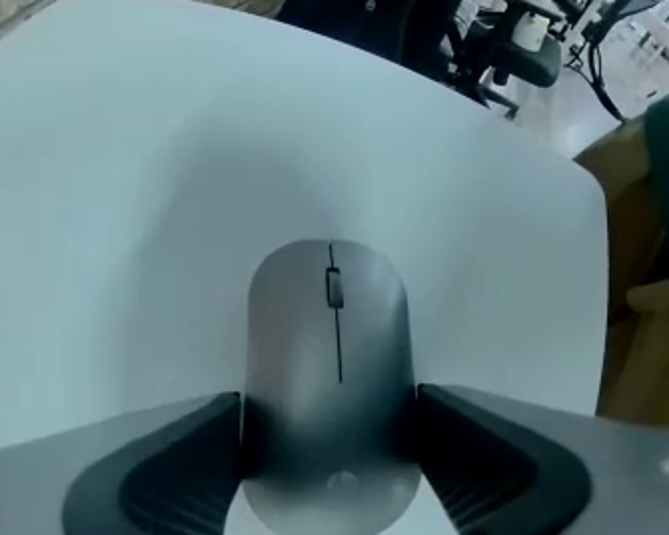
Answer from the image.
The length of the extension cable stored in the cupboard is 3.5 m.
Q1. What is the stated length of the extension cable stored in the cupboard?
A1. The stated length of the extension cable is 3.5 m.

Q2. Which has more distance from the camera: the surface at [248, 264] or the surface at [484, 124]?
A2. The surface at [484, 124]

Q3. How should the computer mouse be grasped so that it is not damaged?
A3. Gently, by its two sides.

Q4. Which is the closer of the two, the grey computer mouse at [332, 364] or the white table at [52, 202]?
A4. The grey computer mouse

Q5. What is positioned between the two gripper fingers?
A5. A grey computer mouse is between the two gripper fingers.

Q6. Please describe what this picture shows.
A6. The picture shows a two-fingered gripper around a grey computer mouse on a white table, with a chair and part of a person in the background.

